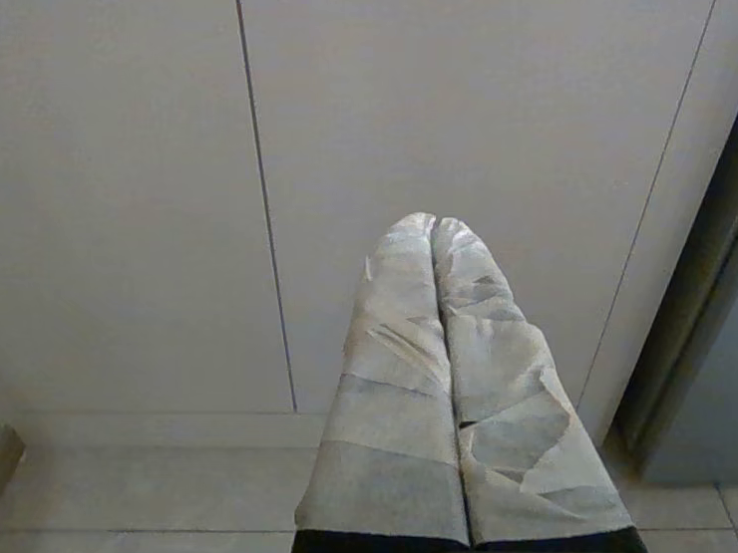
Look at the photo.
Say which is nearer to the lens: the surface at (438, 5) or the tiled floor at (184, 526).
The surface at (438, 5) is closer.

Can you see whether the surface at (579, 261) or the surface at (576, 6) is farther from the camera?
The surface at (579, 261), by depth.

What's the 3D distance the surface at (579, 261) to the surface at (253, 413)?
62.8 centimetres or so.

